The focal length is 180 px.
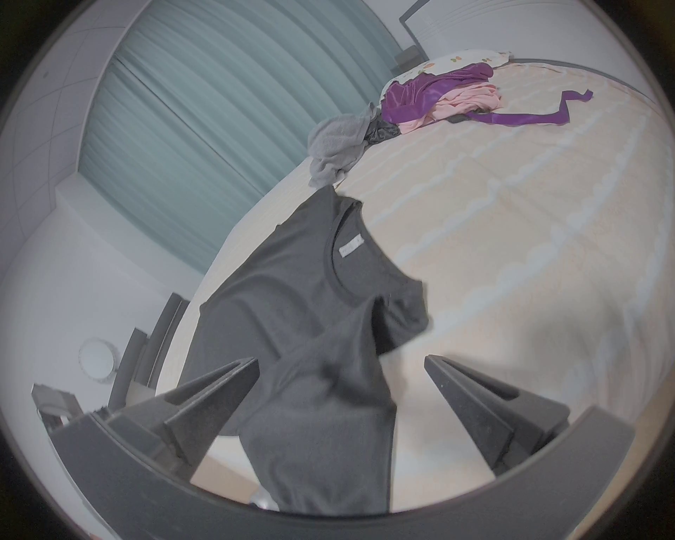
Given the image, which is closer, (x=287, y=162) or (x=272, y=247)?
(x=272, y=247)

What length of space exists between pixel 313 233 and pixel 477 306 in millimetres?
244

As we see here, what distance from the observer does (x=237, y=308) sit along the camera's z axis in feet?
1.09

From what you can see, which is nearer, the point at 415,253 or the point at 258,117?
the point at 415,253

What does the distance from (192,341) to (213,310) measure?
0.15m

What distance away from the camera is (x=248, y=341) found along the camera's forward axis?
0.24m

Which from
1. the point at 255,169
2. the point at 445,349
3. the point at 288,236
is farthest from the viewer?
the point at 255,169

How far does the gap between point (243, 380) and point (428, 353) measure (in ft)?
0.36

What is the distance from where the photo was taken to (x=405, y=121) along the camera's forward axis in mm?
326

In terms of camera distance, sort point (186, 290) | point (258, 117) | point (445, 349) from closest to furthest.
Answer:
point (445, 349) → point (258, 117) → point (186, 290)

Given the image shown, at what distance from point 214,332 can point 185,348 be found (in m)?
0.29

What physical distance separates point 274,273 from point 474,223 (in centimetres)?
28.5

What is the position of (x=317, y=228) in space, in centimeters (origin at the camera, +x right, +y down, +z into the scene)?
(-3.1, -6.6, 28.8)

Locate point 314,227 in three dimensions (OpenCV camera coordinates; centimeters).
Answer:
(-3.6, -7.0, 29.6)

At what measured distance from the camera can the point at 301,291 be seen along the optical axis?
0.23 meters

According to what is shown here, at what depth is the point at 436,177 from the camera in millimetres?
194

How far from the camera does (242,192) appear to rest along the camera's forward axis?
1.55 metres

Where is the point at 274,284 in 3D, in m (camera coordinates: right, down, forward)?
(-0.099, 0.024, 0.281)

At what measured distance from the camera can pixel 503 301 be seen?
0.293ft

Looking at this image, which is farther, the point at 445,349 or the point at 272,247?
the point at 272,247

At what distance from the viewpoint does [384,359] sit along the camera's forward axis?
0.12 meters

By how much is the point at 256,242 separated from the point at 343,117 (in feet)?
1.45

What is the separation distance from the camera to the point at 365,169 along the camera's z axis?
0.34m
